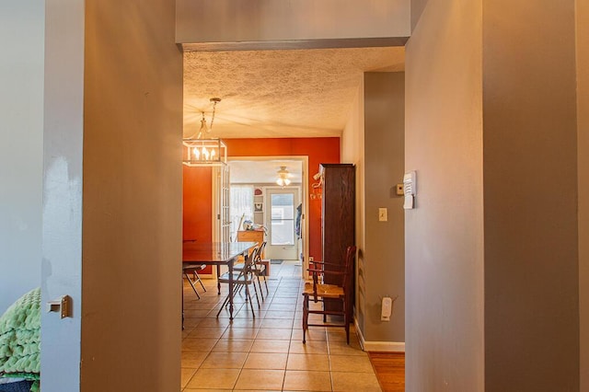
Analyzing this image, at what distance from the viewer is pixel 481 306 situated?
3.15 feet

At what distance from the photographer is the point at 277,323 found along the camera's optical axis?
11.3 feet

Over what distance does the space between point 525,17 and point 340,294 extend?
2526 mm

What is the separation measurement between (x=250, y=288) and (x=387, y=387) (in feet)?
10.2

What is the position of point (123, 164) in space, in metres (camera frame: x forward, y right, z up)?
(1.25, -0.66, 0.12)

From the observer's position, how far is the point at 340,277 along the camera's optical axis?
346cm

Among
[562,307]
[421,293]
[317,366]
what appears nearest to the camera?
[562,307]

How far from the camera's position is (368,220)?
2.87m

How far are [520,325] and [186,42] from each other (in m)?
1.89

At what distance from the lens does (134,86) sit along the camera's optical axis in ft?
4.36

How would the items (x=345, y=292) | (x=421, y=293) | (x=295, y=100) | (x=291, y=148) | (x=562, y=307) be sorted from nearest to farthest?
(x=562, y=307) → (x=421, y=293) → (x=345, y=292) → (x=295, y=100) → (x=291, y=148)

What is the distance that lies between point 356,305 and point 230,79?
255 centimetres

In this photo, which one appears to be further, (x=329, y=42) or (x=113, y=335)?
(x=329, y=42)

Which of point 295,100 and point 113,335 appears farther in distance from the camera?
point 295,100

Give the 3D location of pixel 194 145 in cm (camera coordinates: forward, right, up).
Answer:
(368, -113, 57)

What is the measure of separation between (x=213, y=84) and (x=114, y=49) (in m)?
2.03

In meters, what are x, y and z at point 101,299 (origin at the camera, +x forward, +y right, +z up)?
(1.11, -0.66, -0.35)

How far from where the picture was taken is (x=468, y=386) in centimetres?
104

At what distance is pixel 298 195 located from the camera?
29.1 feet

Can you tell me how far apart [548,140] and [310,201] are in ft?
14.6

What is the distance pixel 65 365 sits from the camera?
1.01 m

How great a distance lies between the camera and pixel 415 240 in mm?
1576

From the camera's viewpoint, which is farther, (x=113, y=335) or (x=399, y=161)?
(x=399, y=161)
